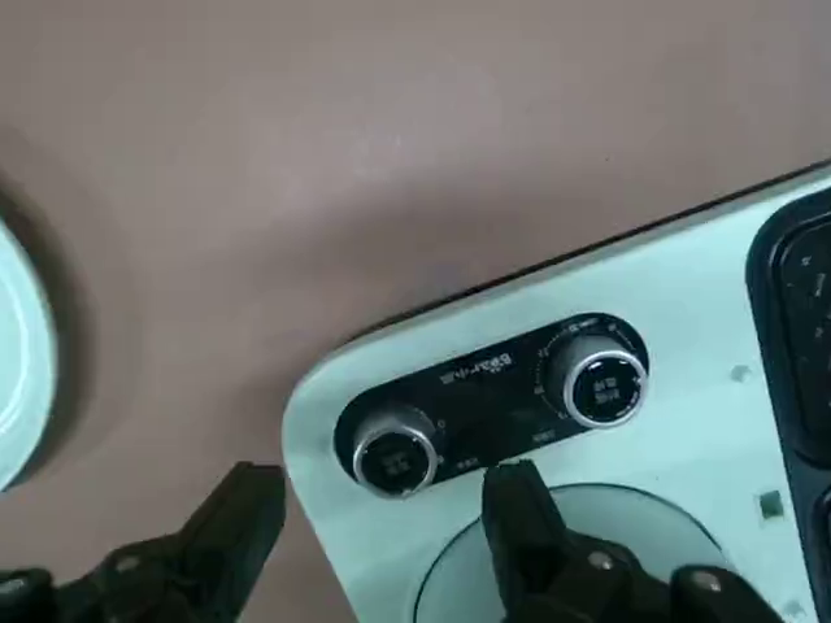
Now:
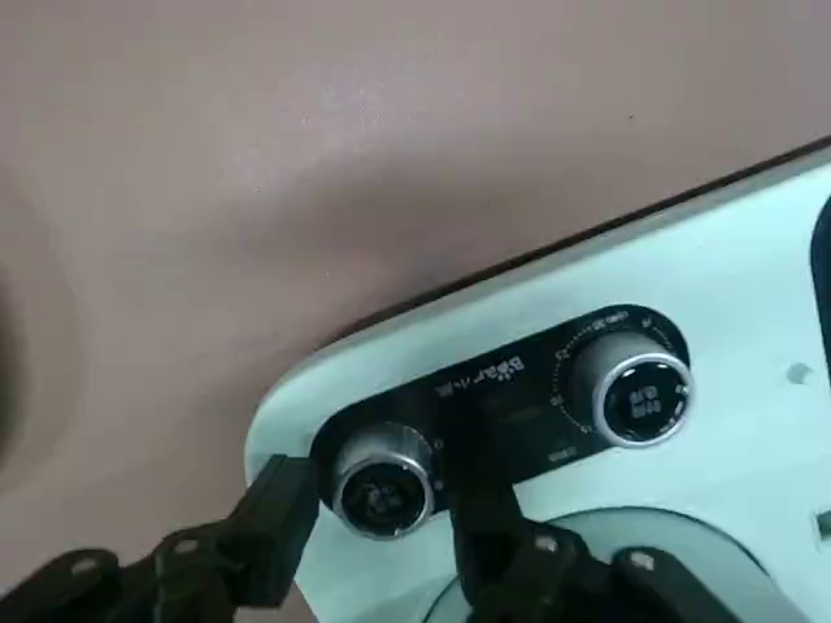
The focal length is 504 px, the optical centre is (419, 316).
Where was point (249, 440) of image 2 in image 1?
[285, 418]
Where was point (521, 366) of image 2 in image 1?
[509, 361]
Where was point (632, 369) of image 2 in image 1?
[597, 363]
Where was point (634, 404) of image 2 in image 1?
[597, 391]
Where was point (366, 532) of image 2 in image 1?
[380, 492]
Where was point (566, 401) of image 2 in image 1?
[546, 391]
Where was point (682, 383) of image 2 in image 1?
[637, 376]
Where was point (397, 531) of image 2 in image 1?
[405, 492]
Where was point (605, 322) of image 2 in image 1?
[578, 326]
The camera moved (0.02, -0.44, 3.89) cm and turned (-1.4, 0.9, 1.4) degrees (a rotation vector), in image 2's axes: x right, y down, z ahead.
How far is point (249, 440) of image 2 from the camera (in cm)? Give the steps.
In image 1: (285, 418)
Lens distortion: small
Corrected for the turn = (285, 418) rotated by (1.4, -0.9, -1.4) degrees = (280, 409)
Disparity in x = 280 - 249 = 31 px
Pixels from centre = 280 - 419 = -139 px
Depth = (focal length · move right - pixels from centre · move ahead) / disparity = (504 · 0.02 - (-139) · 3.89) / 31 = (10.08 - (-540.71)) / 31 = 550.79 / 31 = 17.8 cm
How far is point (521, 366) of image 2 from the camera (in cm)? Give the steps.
In image 1: (509, 361)
Lens distortion: small
Corrected for the turn = (509, 361) rotated by (1.4, -0.9, -1.4) degrees = (502, 346)
Disparity in y = 346 - 366 = -20 px
Pixels from centre = 346 - 316 = 30 px
Depth = (focal length · move down - pixels from centre · move ahead) / disparity = (504 · (-0.44) - 30 · 3.89) / (-20) = (-221.76 - 116.7) / (-20) = -338.46 / (-20) = 16.9 cm
